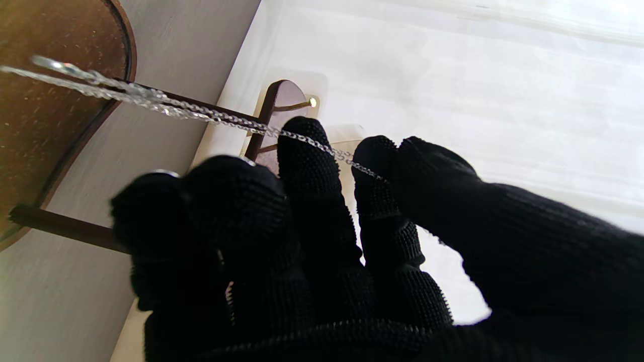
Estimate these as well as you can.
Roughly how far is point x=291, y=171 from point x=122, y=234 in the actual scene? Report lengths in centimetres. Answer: 5.2 centimetres
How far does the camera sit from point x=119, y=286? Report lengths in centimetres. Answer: 37.4 centimetres
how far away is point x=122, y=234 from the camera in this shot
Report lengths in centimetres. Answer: 6.6 centimetres
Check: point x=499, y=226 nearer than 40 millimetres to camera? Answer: no
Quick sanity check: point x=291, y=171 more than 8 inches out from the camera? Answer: no
